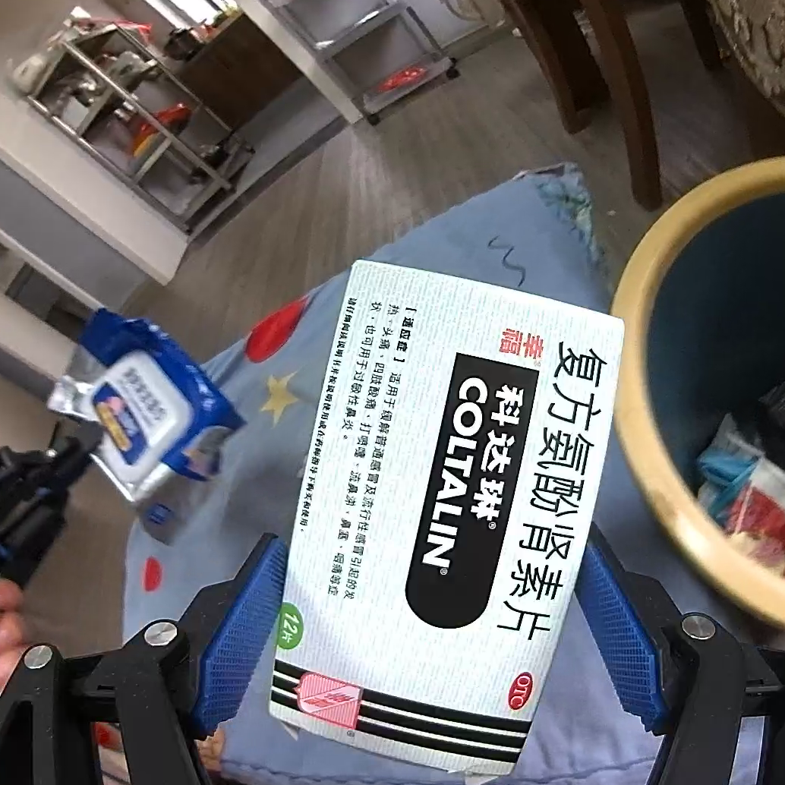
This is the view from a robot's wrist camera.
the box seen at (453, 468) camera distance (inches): 4.2
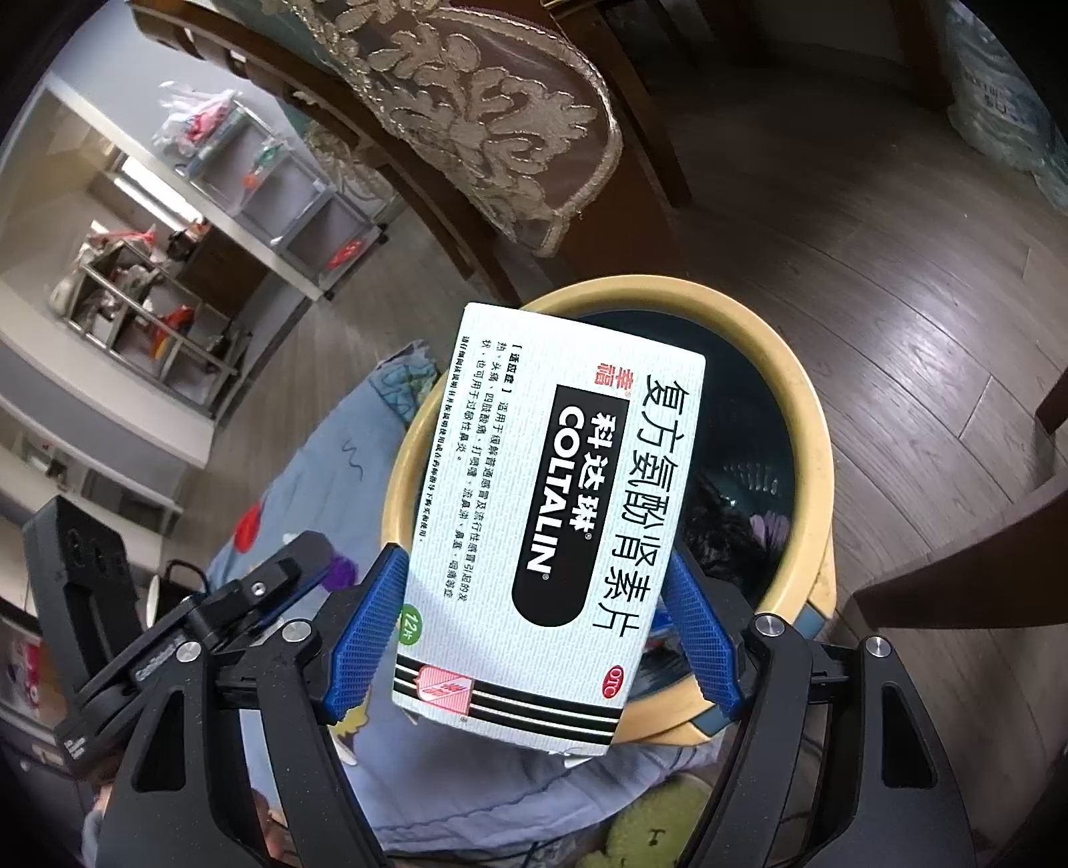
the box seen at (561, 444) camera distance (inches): 4.2
